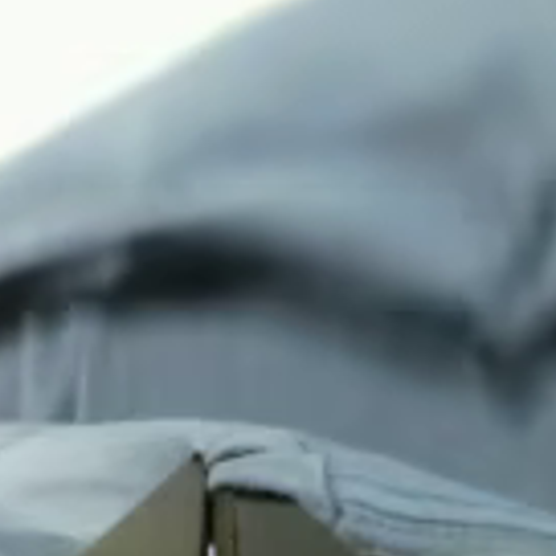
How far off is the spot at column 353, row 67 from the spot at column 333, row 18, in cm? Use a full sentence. The Euclidean distance from the spot at column 333, row 18 to the spot at column 353, row 67 measures 2 centimeters.
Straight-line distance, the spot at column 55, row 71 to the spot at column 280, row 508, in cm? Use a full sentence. The distance of the spot at column 55, row 71 from the spot at column 280, row 508 is about 32 centimeters.
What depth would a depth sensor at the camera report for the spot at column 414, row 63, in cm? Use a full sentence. Measured from the camera, the spot at column 414, row 63 is 32 centimeters away.
